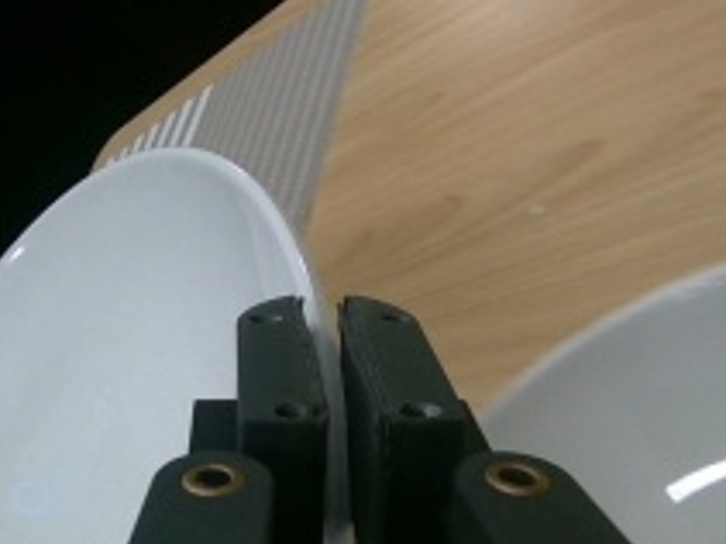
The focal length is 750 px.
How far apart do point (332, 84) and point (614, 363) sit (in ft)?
0.870

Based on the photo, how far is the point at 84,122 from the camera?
1416mm

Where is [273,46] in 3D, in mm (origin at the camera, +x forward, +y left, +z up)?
(481, 58, 143)

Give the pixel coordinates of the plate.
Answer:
(101, 421)

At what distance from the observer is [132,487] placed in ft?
0.654

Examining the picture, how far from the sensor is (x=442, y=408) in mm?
78

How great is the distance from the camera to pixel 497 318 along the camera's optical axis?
22.9cm

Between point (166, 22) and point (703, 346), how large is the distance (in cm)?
153.0

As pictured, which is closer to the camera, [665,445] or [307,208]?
[665,445]

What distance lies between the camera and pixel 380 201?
305 millimetres

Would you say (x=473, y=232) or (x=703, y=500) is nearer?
(x=703, y=500)

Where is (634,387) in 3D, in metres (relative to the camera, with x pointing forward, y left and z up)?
(0.164, -0.056, -0.024)

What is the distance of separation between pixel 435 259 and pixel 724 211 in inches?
3.61

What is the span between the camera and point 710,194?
20.3 centimetres

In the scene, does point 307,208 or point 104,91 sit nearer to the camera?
point 307,208

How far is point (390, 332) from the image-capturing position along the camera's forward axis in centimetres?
9.6

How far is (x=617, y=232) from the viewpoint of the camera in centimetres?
21.7

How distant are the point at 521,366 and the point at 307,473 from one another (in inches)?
5.68
